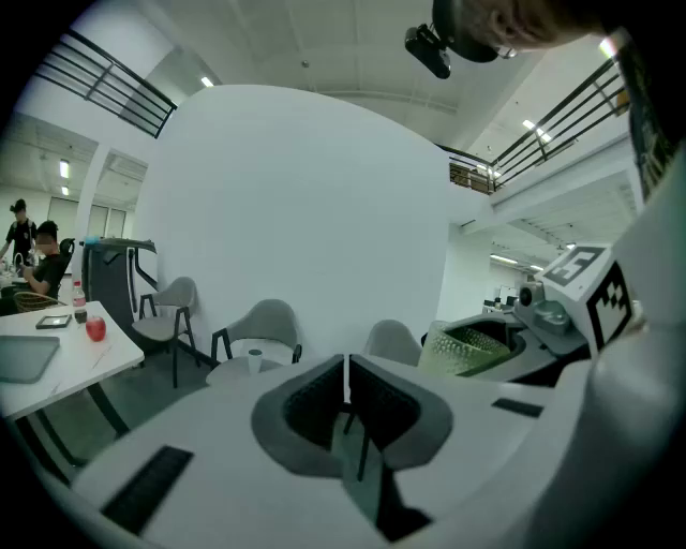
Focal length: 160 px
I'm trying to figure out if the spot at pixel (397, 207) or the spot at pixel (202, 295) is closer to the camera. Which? the spot at pixel (397, 207)
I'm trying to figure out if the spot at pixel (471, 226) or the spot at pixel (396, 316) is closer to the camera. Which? the spot at pixel (396, 316)
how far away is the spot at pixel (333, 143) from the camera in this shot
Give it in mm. 957 millimetres
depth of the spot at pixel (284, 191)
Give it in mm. 1004 millimetres
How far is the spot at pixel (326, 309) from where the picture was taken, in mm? 1002 millimetres
